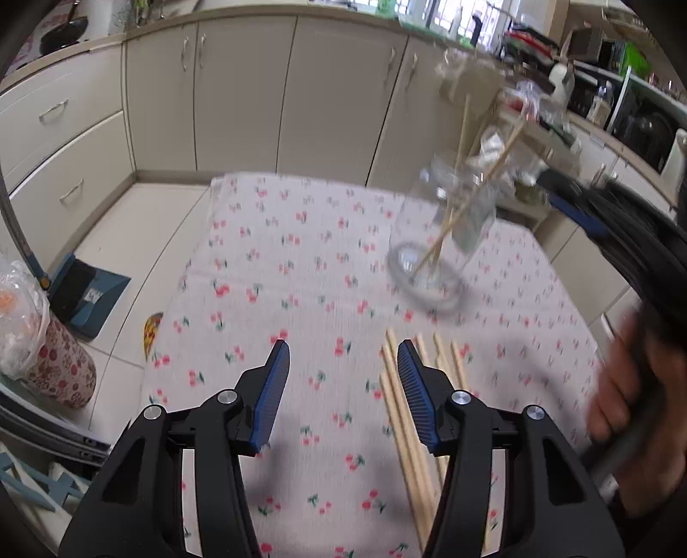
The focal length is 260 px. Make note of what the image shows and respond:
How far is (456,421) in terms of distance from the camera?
6.7 centimetres

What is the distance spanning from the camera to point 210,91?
0.71 m

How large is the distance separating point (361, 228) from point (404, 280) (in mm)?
81

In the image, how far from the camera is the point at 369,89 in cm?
73.3

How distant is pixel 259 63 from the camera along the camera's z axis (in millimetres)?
651

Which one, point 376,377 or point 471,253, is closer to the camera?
point 376,377

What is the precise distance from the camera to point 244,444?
0.06m

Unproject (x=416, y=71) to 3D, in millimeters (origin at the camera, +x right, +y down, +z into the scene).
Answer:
(252, -699, 658)

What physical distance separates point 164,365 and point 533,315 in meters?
0.38

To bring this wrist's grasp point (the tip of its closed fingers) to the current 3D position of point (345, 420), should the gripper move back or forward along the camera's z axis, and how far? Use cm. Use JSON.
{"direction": "forward", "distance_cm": 2.7}

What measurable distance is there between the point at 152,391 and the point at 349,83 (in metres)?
0.96

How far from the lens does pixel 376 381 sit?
7.15 inches

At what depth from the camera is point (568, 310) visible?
0.28 metres

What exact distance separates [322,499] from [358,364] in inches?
4.01

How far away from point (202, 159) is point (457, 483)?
4.008ft

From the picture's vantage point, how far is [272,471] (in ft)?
0.41

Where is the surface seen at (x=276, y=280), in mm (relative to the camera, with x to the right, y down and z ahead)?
(-56, 0, 223)

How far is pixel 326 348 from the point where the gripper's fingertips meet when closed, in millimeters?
64

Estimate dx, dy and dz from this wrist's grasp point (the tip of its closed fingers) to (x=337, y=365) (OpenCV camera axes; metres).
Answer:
(-0.003, 0.027, 0.054)

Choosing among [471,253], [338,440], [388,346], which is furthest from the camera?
[471,253]

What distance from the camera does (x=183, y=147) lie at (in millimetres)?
881

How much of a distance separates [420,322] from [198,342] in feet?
0.60

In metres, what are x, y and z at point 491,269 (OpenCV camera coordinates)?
(0.194, -0.013, 0.304)

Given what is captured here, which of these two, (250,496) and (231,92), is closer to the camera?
(250,496)

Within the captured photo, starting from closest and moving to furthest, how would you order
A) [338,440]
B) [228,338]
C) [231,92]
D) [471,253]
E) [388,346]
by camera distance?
[338,440]
[228,338]
[388,346]
[471,253]
[231,92]

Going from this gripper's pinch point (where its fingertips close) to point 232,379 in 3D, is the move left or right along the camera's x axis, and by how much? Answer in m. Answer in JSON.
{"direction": "left", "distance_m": 0.073}

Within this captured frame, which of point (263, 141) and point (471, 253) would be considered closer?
point (471, 253)
